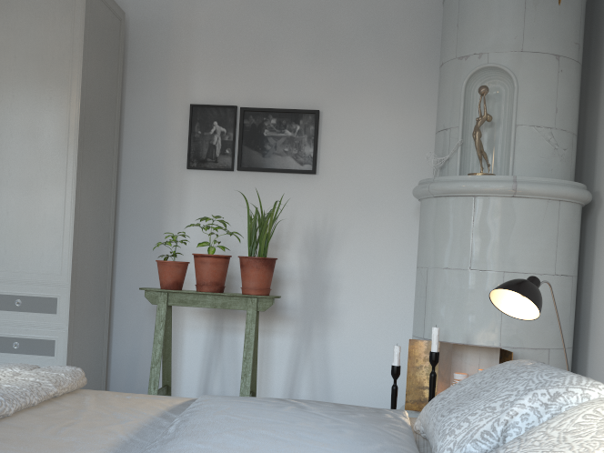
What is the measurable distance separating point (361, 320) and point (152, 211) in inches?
49.2

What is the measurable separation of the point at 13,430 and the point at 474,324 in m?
2.26

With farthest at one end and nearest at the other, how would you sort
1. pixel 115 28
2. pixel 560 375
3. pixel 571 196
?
pixel 115 28 → pixel 571 196 → pixel 560 375

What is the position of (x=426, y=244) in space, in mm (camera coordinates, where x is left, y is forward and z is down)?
(-554, 3645, 81)

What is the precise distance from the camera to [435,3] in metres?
4.26

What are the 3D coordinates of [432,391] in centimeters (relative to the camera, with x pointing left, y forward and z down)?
(-52, 322, 66)

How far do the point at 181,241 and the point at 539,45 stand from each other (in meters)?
1.80

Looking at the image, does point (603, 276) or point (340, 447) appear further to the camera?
point (603, 276)

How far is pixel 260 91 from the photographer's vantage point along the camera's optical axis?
169 inches

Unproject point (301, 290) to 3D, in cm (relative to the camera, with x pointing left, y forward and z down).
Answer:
(0, 422, 34)

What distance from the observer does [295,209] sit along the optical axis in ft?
13.9

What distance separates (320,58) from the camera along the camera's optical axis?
428cm

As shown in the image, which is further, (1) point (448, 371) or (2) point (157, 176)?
(2) point (157, 176)

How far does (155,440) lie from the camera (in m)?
1.50

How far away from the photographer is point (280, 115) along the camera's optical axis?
4257 mm

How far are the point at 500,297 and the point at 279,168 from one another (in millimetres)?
1957

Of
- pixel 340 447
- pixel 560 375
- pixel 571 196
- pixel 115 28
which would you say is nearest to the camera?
pixel 340 447

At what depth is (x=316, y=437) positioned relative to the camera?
4.72 ft

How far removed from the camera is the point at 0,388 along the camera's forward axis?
178cm

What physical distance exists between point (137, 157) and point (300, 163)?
873 millimetres

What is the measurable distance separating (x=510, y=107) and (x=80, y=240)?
200cm

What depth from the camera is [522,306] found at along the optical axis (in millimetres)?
2506

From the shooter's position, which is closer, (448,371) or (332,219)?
(448,371)
